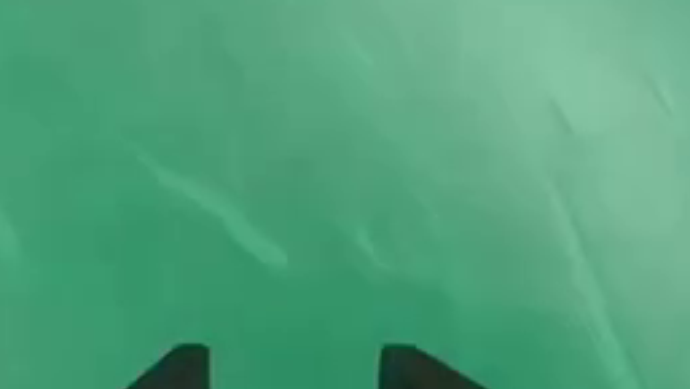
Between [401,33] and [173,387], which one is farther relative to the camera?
[401,33]

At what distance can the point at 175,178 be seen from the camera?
7.56 inches

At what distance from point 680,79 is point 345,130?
0.065 m

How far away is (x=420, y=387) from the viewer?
9.2 centimetres

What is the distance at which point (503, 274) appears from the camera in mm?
180

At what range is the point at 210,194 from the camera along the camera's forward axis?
0.191 m

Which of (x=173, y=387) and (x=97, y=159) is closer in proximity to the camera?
(x=173, y=387)

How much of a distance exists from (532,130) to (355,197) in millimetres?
38

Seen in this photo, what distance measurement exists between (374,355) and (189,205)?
0.170 feet

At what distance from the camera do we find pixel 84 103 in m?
0.197

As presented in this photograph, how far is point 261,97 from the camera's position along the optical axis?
0.628ft

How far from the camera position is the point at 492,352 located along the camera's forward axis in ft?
0.586

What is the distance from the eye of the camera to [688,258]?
6.91 inches

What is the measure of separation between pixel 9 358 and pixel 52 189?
1.62 inches

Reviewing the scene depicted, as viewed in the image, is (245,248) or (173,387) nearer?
(173,387)

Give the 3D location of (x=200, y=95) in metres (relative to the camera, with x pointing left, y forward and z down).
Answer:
(0.033, 0.193, -0.022)

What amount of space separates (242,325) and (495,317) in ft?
0.171

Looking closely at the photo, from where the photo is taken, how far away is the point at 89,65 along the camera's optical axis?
0.198 metres

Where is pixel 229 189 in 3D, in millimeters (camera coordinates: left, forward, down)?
(26, 190, -1)

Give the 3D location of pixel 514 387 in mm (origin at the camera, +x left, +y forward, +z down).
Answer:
(-33, 177, 39)
